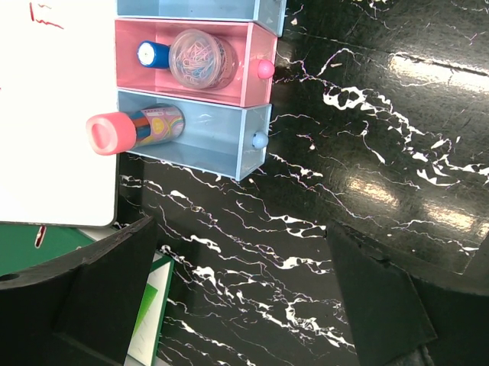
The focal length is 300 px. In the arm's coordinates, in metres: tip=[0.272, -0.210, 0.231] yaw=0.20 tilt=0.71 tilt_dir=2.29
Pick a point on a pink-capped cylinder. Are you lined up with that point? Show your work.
Pink-capped cylinder: at (116, 133)
Where the gripper would land if it went straight down: (318, 158)
Error right in the picture ≈ -0.177 m
Error up in the picture ≈ 0.031 m
Picture right, in the arm's axes = (cos(yaw), sin(yaw)) = (cos(0.20), sin(0.20)) = (0.980, 0.199)
Picture up, in the arm's axes = (-sin(yaw), cos(yaw)) = (-0.199, 0.980)
Move = error right × picture right + error up × picture up = -0.177 × (0.980, 0.199) + 0.031 × (-0.199, 0.980) = (-0.180, -0.005) m
New position = tip + move = (0.272, -0.210) + (-0.180, -0.005) = (0.092, -0.215) m
Distance to move = √((-0.180)² + (-0.005)²) = 0.180 m
Lined up (within 0.02 m)? 0.180 ≥ 0.02, so no
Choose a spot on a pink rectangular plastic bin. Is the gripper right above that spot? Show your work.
Pink rectangular plastic bin: at (254, 43)
Where the gripper would land if it went straight down: (318, 158)
Error right in the picture ≈ -0.055 m
Error up in the picture ≈ 0.113 m
Picture right, in the arm's axes = (cos(yaw), sin(yaw)) = (cos(0.20), sin(0.20)) = (0.980, 0.199)
Picture up, in the arm's axes = (-sin(yaw), cos(yaw)) = (-0.199, 0.980)
Move = error right × picture right + error up × picture up = -0.055 × (0.980, 0.199) + 0.113 × (-0.199, 0.980) = (-0.076, 0.100) m
New position = tip + move = (0.272, -0.210) + (-0.076, 0.100) = (0.196, -0.110) m
Distance to move = √((-0.076)² + 0.100²) = 0.126 m
Lined up (within 0.02 m)? 0.126 ≥ 0.02, so no
